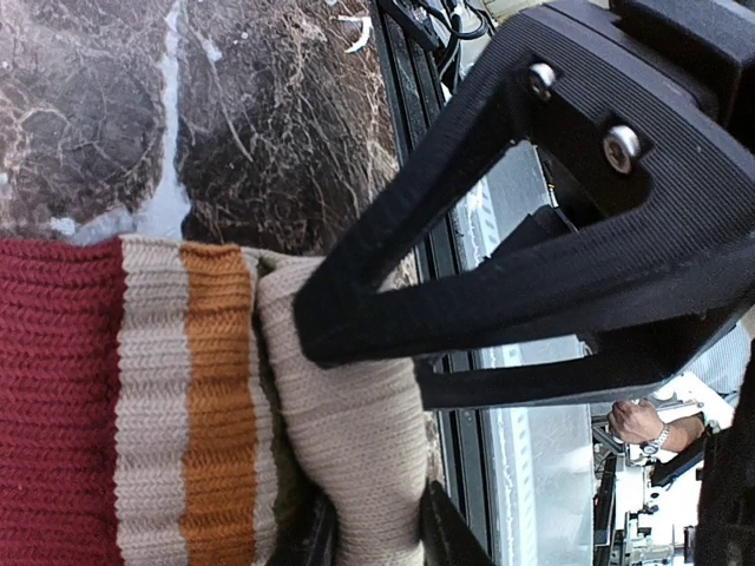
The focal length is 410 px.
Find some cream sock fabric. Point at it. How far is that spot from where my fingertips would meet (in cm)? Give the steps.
Where the fingertips would meet: at (376, 495), depth ≈ 9.0 cm
Cream sock fabric: at (355, 423), depth ≈ 7.7 cm
Forward = object depth − fingertip depth = 7.7 − 9.0 = -1.3 cm
Right of the fingertips ≈ -0.4 cm
Down from the fingertips ≈ -2.4 cm
Distance = √(forward² + right² + down²) = √((-1.3)² + (-0.4)² + (-2.4)²) = 2.8 cm
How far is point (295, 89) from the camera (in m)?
0.129
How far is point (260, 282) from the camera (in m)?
0.081
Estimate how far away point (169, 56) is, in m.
0.087
